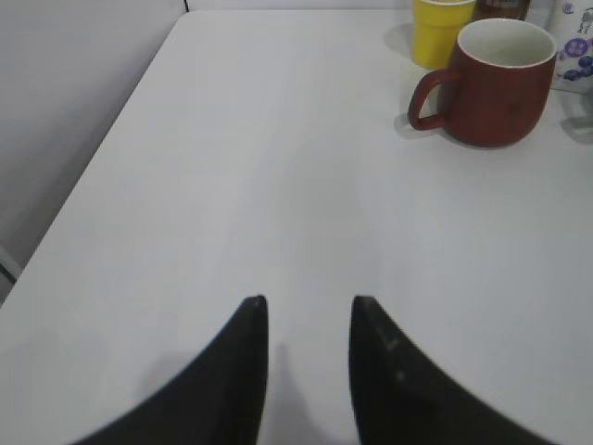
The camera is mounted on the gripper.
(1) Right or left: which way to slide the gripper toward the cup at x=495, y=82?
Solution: right
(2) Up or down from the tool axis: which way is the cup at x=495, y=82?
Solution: up
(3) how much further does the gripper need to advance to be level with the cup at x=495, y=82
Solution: 10.8in
